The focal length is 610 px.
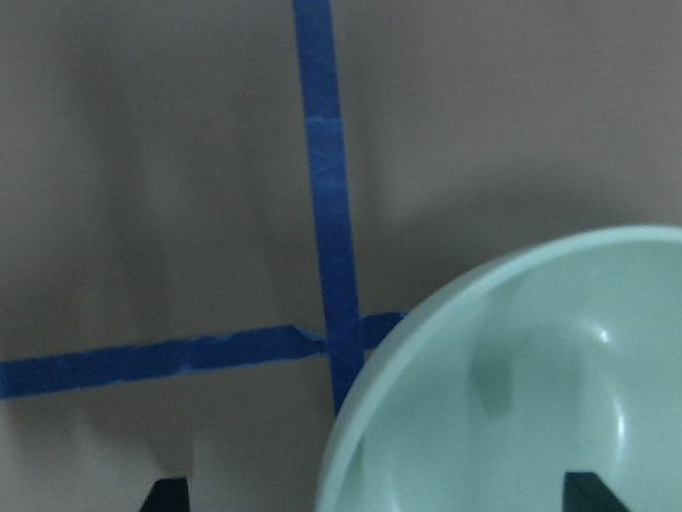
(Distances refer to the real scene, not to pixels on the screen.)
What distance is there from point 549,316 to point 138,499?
0.12m

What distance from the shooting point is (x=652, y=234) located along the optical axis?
128mm

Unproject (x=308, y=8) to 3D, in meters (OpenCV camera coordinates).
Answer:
(-0.008, -0.064, 0.160)

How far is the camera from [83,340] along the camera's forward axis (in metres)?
0.15

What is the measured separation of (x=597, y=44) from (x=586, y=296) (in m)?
0.07

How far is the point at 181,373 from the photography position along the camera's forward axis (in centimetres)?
16.1

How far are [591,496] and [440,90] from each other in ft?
0.35

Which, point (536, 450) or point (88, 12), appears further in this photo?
point (536, 450)

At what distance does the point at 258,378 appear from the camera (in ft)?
0.54

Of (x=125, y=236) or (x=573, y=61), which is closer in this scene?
(x=125, y=236)

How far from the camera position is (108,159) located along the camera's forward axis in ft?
0.50

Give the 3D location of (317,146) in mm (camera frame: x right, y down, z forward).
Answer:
(-6, -29, 164)

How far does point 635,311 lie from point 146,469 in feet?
0.44

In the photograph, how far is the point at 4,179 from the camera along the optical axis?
149 mm

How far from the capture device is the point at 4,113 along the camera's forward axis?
0.15 metres

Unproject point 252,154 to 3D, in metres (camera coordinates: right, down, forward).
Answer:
(-0.023, -0.027, 0.161)

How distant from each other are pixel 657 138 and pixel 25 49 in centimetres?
17.6

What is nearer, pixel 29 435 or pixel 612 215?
pixel 29 435

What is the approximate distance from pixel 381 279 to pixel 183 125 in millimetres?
67

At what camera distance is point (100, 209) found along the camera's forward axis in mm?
154

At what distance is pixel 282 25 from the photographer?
0.16 metres
